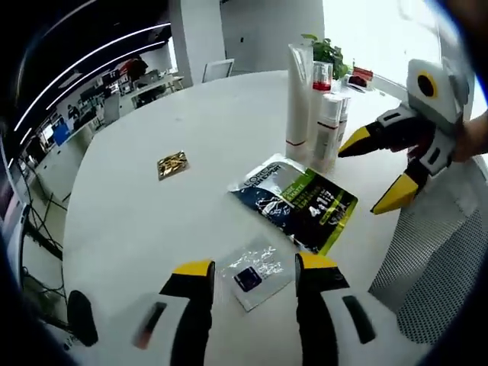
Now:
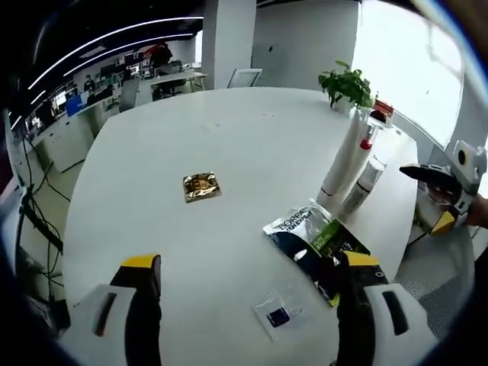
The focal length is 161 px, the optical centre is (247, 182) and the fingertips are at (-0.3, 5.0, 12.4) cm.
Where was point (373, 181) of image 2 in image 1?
[334, 114]
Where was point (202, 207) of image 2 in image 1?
[173, 182]
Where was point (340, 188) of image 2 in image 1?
[307, 136]
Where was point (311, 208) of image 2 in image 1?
[279, 162]
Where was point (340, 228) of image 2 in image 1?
[315, 176]
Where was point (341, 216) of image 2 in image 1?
[315, 164]
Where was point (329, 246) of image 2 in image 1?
[303, 196]
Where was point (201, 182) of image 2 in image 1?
[172, 161]
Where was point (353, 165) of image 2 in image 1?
[312, 108]
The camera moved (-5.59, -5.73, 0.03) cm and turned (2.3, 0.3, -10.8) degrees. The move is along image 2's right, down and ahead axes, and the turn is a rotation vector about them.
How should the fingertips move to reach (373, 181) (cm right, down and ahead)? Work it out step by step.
Match in image 1: (334, 114)
Lens distortion: too large to triangulate
Estimated depth: about 18.5 cm
Right of the camera: about 18.6 cm
Down from the camera: about -0.2 cm
From the fingertips = (right, down, depth) - fingertips = (18.6, -0.2, 18.5) - (-0.3, 5.0, 12.4) = (18.9, -5.2, 6.1) cm
Between the fingers? no
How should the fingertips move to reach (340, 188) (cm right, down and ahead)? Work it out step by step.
Match in image 1: (307, 136)
Lens distortion: too large to triangulate
Estimated depth: about 24.5 cm
Right of the camera: about 16.0 cm
Down from the camera: about 1.1 cm
From the fingertips = (right, down, depth) - fingertips = (16.0, 1.1, 24.5) - (-0.3, 5.0, 12.4) = (16.3, -3.9, 12.1) cm
Between the fingers? no
